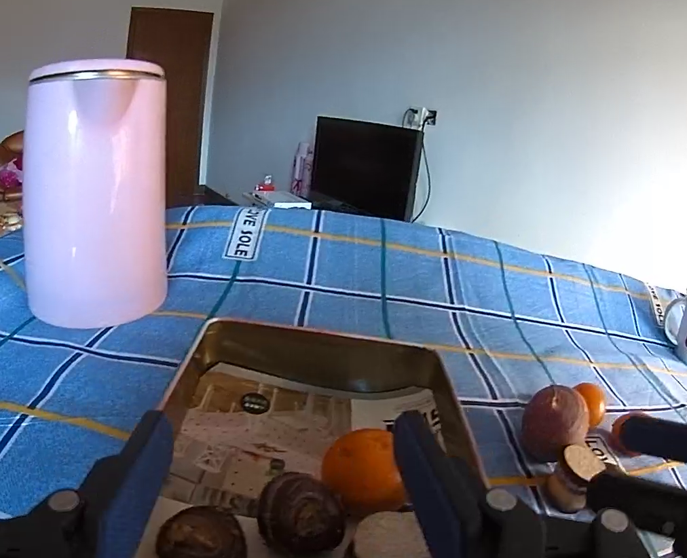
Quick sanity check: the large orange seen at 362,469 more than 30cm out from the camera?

No.

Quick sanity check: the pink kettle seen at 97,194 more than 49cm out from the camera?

No.

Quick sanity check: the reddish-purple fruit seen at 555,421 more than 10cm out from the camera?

Yes.

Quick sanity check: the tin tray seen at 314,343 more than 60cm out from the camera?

No.

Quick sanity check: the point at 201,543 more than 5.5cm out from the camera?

Yes.

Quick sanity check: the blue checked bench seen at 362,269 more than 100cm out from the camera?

No.

